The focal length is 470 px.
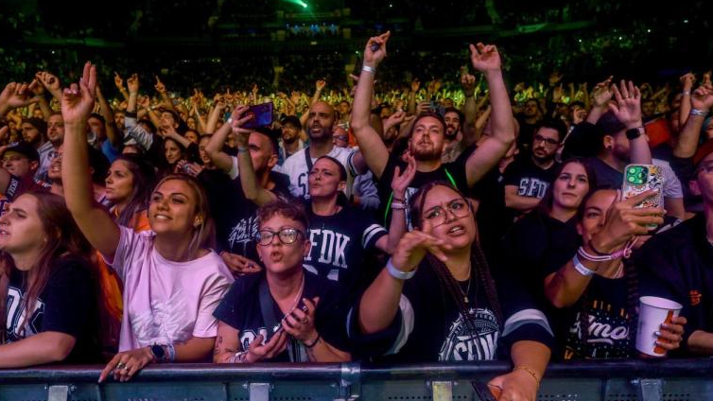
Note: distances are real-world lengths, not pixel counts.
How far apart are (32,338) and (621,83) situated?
3660mm

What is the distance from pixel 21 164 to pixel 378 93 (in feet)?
73.8

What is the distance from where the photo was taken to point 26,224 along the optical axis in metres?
2.17

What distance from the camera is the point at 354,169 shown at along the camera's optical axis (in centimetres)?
485

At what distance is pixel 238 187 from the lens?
407cm

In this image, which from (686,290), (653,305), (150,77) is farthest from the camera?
(150,77)

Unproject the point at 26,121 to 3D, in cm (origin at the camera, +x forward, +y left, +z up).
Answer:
(581, 422, 101)

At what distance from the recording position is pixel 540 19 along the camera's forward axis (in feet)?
99.5

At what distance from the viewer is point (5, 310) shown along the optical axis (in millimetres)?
2170

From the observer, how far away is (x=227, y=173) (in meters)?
4.27

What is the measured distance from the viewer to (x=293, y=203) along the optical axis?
2528mm

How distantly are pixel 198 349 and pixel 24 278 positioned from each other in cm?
92

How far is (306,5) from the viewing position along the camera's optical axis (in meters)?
36.8

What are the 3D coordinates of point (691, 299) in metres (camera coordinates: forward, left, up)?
(2.35, -1.59, -0.47)

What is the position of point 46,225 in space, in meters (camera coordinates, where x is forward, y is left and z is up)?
(2.23, 1.53, -0.12)

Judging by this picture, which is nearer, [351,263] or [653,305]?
[653,305]

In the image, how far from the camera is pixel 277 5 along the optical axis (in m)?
36.1

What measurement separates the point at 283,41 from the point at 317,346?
31801mm

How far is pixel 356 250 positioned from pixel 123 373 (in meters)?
1.75

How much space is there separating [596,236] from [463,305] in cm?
60

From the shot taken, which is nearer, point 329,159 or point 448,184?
point 448,184

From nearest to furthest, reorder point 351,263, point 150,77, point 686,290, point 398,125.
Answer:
point 686,290 → point 351,263 → point 398,125 → point 150,77

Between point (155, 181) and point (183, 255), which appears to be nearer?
point (183, 255)
